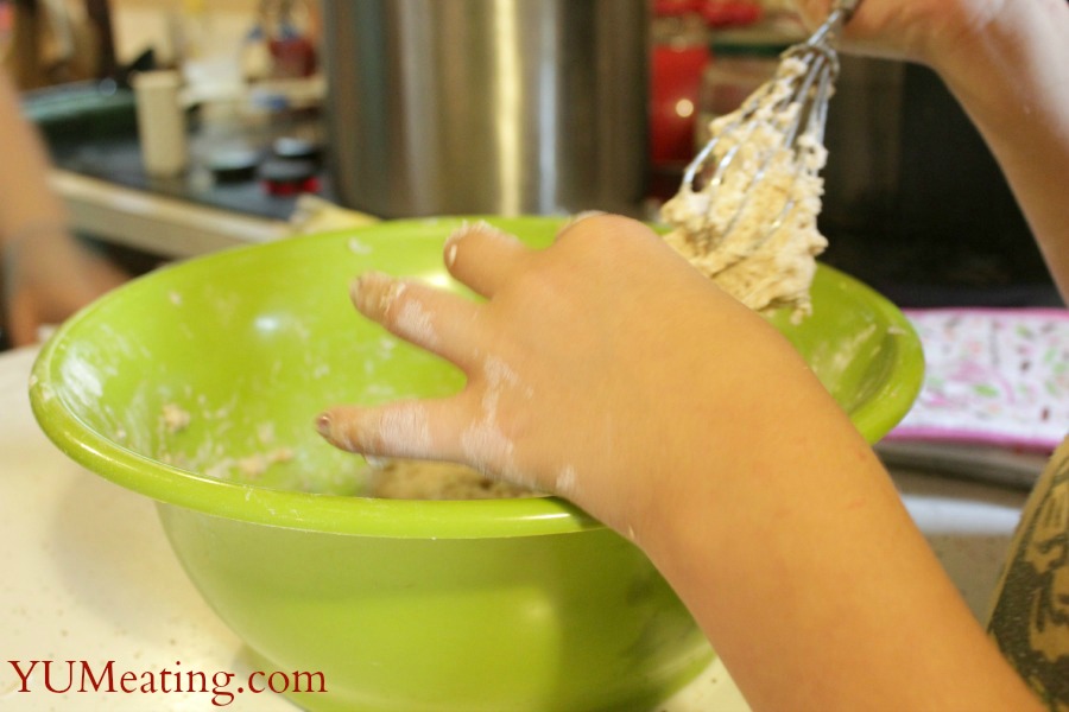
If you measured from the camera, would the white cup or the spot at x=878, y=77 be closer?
the spot at x=878, y=77
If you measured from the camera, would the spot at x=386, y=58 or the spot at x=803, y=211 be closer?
the spot at x=803, y=211
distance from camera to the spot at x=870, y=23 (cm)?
69.5 centimetres
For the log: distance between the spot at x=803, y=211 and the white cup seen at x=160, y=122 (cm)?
88.0 centimetres
